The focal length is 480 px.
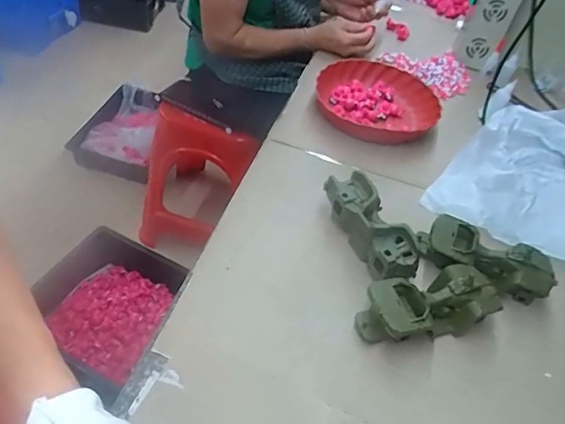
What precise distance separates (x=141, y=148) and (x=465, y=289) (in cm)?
139.4

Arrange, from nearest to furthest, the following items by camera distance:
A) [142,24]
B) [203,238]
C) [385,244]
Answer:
[385,244] → [203,238] → [142,24]

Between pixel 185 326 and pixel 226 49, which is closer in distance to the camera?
pixel 185 326

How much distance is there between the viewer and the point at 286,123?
88.8cm

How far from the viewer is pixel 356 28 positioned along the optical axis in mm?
1076

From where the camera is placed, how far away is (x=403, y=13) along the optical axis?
4.144ft

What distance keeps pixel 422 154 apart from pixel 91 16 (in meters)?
2.07

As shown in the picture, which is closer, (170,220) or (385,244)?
(385,244)

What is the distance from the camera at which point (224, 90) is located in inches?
45.26

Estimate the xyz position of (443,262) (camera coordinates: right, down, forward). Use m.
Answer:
(0.224, 0.070, 0.673)

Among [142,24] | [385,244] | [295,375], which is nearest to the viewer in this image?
[295,375]

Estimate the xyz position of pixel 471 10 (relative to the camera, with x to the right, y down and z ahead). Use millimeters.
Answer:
(450, -477, 1148)

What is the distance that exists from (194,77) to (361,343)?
82.5 centimetres

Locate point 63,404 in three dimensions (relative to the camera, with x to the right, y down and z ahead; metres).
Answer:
(-0.122, 0.107, 0.268)

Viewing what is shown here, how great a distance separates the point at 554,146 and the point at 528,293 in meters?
0.34

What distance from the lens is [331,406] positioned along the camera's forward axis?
1.778 ft

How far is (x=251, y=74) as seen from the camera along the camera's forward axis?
3.631ft

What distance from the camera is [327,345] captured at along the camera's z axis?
1.972ft

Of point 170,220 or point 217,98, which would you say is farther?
point 170,220

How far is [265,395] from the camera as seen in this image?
55.4 centimetres

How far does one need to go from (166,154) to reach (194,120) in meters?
0.17

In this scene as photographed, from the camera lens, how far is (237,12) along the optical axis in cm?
98.3

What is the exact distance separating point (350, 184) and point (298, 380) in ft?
0.94
